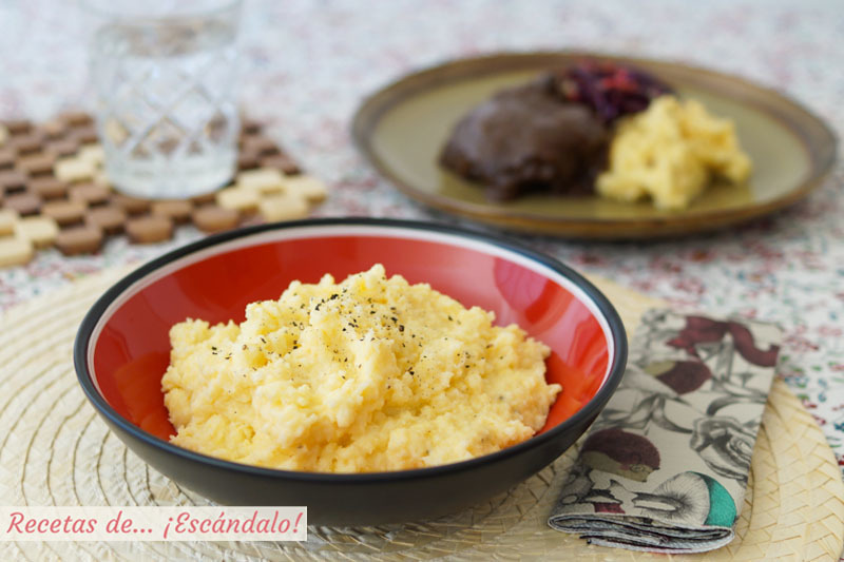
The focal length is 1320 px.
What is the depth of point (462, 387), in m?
0.46
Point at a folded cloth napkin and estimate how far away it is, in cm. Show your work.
Position in the image: (673, 438)
Opposite edges: (614, 545), (739, 320)
Size in the image = √((739 - 614)² + (545 - 320)²) = 257 px
True size ≈ 9.4 cm
Depth = focal length · true size / size in the image = 1320 · 9.4 / 257 = 48.3 cm
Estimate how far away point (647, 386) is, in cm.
51.6
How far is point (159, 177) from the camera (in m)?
0.70
